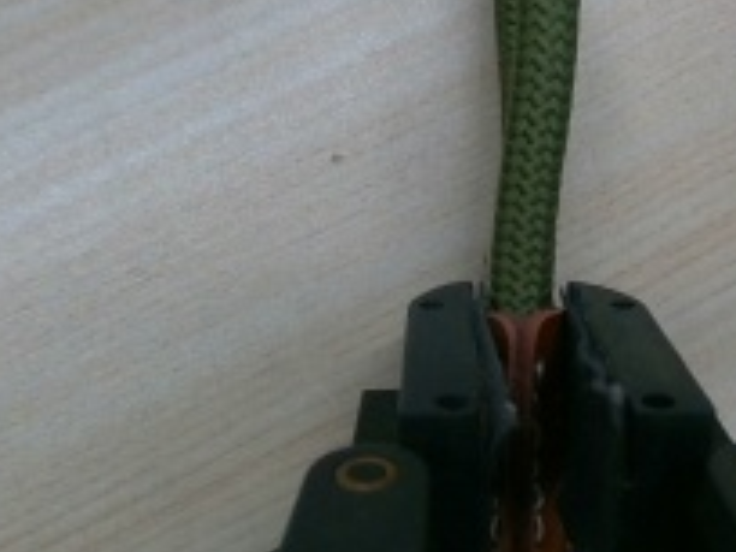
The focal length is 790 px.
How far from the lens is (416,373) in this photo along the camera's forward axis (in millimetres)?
80

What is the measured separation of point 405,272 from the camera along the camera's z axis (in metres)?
0.114

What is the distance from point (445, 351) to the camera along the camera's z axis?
0.083 m

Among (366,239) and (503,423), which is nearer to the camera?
(503,423)

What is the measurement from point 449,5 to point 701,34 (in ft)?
0.131

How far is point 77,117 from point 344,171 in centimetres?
3.7

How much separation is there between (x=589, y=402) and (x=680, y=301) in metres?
0.043

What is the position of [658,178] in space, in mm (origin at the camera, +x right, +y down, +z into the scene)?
(45, -15, 116)

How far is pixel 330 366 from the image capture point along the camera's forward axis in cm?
11.3

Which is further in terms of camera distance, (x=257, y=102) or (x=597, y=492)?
(x=257, y=102)

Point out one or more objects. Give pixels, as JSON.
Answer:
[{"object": "green cord keychain", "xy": [535, 77]}]

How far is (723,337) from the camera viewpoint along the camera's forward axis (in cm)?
11.5

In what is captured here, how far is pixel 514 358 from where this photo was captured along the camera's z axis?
0.296ft

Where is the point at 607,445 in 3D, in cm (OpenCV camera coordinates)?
(2.4, 1.7, 7.5)

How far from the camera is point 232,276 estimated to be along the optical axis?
113 millimetres

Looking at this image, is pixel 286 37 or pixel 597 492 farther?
pixel 286 37

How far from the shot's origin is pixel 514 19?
9.0cm

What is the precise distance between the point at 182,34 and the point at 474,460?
0.245 feet
